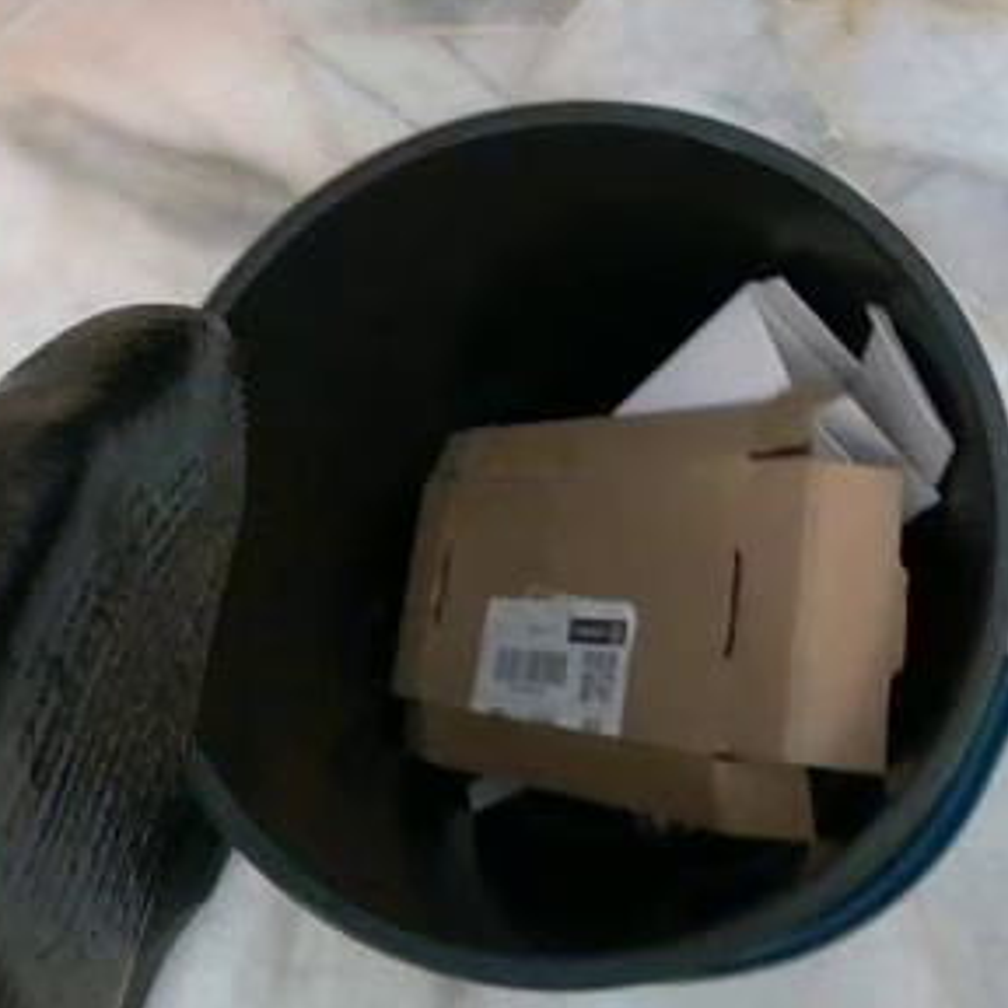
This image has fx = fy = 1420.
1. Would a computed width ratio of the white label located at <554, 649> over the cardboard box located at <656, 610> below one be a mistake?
No
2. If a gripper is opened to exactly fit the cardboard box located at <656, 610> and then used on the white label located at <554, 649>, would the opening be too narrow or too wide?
Too wide
